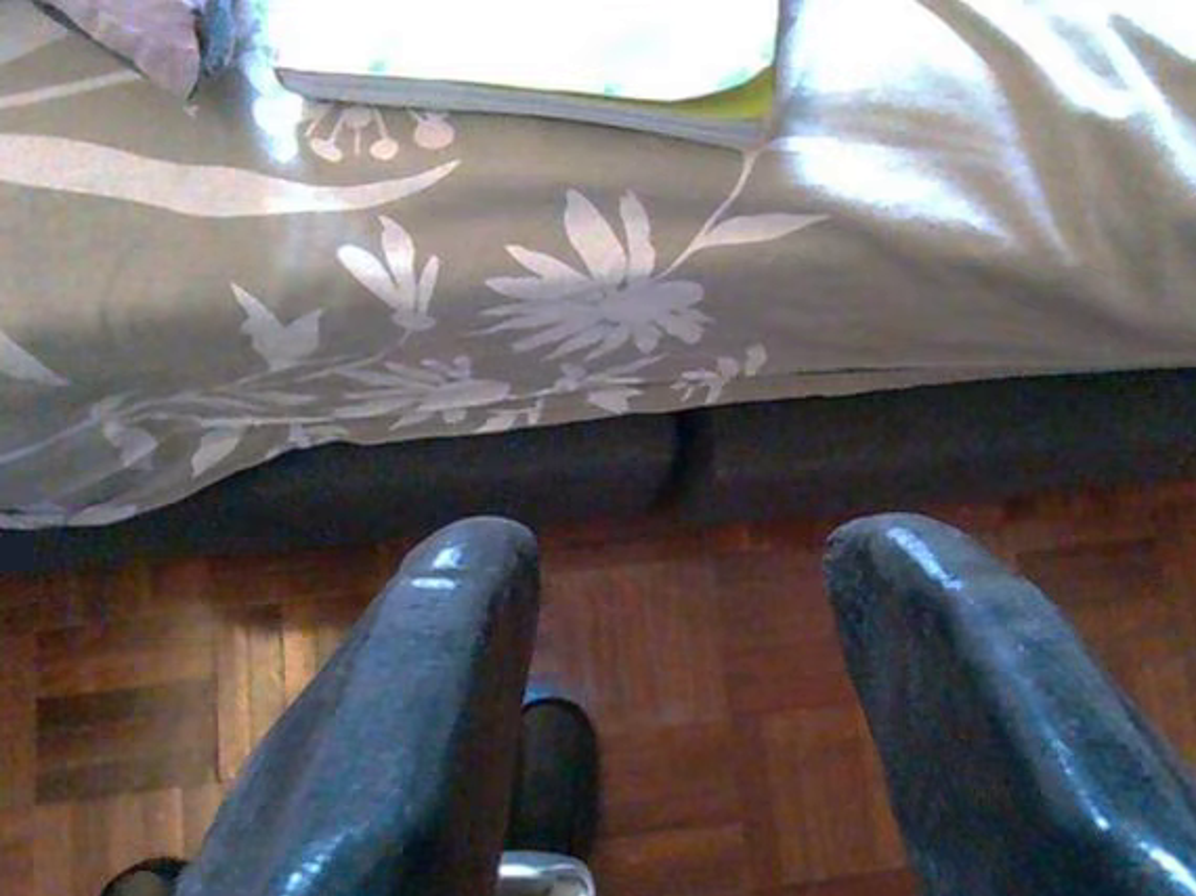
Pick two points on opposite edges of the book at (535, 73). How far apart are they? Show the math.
Actual size ≈ 14.7 cm
Endpoints: (278, 73), (773, 73)
Size in pixels = 773 - 278 = 495 px
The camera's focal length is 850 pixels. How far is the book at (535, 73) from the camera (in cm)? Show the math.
Depth = focal length × actual size / size in pixels = 850 × 14.7 / 495 = 25.2 cm
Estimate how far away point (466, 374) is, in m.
0.346
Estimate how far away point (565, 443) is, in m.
0.456
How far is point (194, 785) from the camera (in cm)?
64.9
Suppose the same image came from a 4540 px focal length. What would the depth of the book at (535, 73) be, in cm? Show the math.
Depth = focal length × actual size / size in pixels = 4540 × 14.7 / 495 = 134.8 cm
